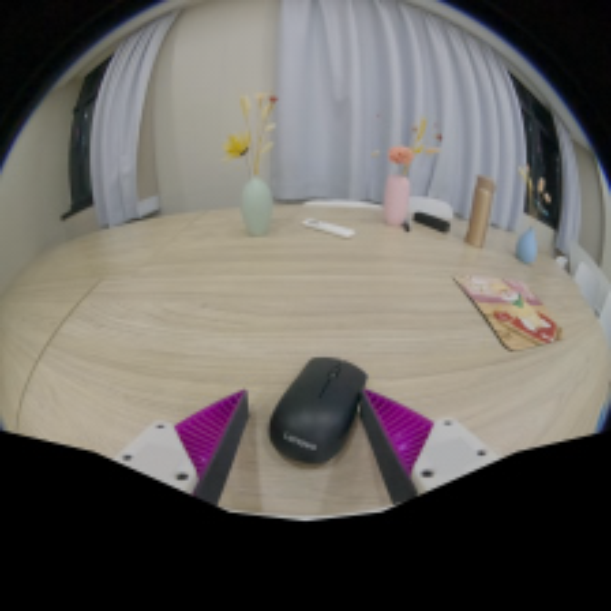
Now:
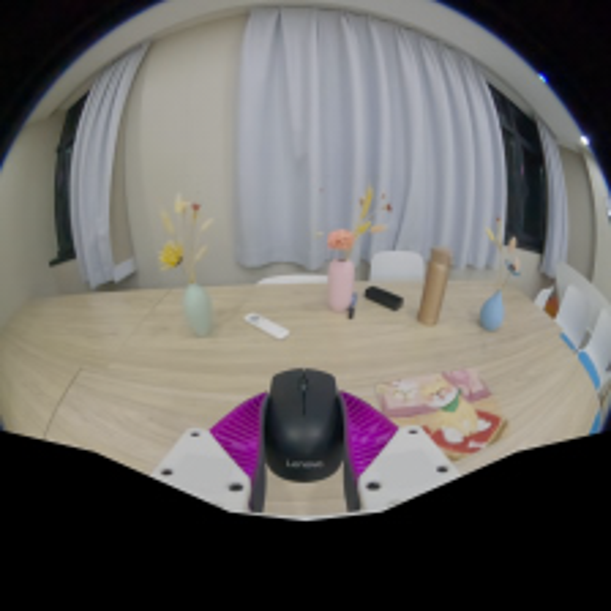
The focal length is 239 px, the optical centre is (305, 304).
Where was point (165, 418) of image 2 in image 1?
[224, 302]
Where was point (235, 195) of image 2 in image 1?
[274, 130]
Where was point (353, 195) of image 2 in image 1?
[391, 138]
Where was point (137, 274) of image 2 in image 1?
[161, 211]
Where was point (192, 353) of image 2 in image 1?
[249, 247]
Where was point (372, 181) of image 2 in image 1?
[407, 129]
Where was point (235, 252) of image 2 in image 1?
[270, 186]
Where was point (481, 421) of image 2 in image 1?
[543, 321]
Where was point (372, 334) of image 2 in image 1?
[431, 244]
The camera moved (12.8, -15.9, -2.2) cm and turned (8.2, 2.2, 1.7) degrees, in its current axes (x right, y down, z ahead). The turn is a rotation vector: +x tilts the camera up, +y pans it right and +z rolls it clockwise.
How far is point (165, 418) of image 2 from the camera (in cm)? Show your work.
In image 1: (224, 302)
Lens distortion: too large to triangulate
Depth ≈ 33.5 cm
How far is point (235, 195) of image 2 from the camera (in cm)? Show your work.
In image 1: (274, 130)
Lens distortion: too large to triangulate
Depth ≈ 102.3 cm
